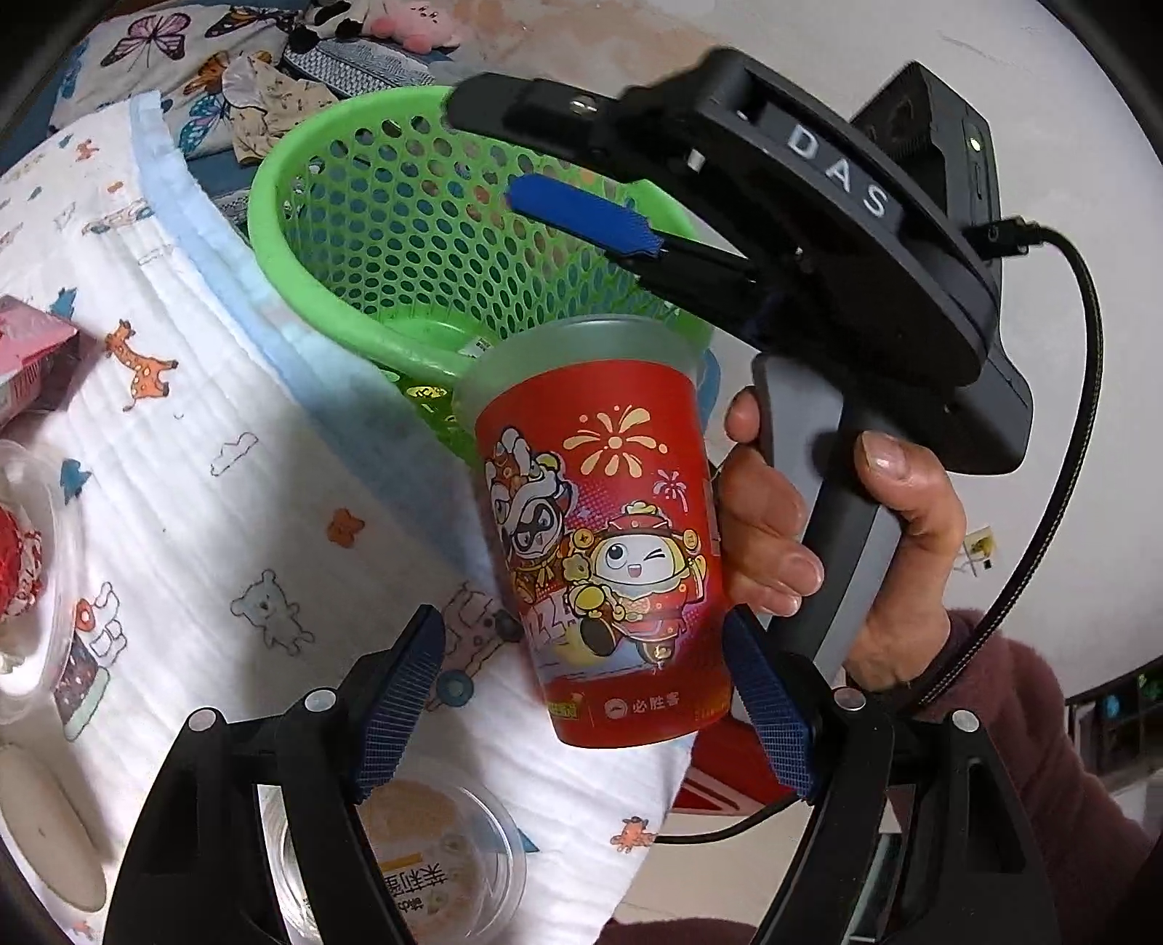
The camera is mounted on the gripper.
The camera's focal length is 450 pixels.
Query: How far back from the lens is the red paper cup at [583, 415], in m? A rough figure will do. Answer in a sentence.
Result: In camera coordinates, the red paper cup at [583, 415] has a depth of 0.12 m.
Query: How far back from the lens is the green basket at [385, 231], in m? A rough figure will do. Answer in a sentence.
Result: In camera coordinates, the green basket at [385, 231] has a depth of 0.29 m.
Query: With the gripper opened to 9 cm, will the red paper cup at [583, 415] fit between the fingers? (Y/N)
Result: Y
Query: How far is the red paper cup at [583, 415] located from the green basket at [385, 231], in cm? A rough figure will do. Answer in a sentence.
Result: The actual distance between the red paper cup at [583, 415] and the green basket at [385, 231] is close to 30 cm.
